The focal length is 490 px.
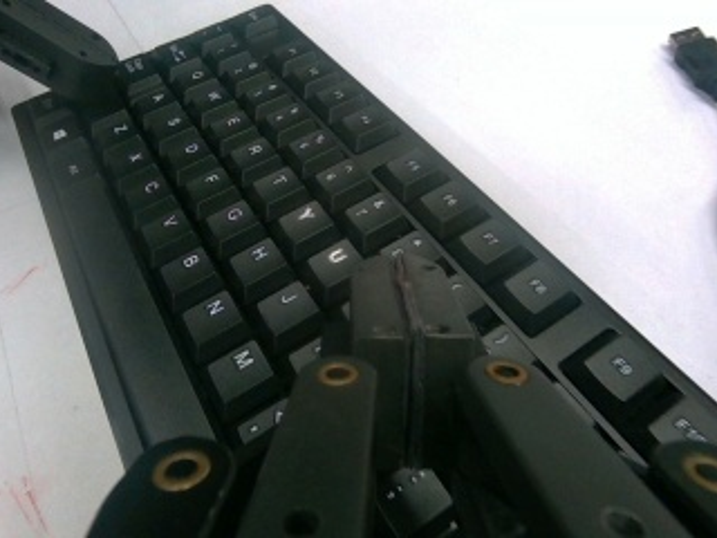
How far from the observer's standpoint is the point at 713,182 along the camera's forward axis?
183 mm

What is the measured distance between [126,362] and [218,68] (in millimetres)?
131

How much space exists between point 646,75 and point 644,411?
173 mm

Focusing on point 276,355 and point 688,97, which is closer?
point 276,355

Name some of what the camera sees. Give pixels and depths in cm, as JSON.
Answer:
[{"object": "plug", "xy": [700, 61], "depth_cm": 21.5}]

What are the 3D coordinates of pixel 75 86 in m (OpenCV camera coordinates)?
(-0.108, -0.070, 0.183)

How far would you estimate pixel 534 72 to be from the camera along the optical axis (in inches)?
8.82

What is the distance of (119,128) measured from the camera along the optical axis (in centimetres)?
18.3

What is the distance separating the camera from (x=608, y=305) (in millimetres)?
131

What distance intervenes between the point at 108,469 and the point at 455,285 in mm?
107

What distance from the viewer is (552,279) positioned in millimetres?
134

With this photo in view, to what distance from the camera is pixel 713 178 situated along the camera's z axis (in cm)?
18.4

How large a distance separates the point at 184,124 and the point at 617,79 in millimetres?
188

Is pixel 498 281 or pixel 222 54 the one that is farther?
pixel 222 54

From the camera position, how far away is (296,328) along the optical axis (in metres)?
0.131

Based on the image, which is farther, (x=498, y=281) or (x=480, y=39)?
(x=480, y=39)

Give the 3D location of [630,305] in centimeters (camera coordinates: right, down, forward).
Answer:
(8.6, 1.2, 15.4)

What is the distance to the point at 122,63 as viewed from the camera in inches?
8.16
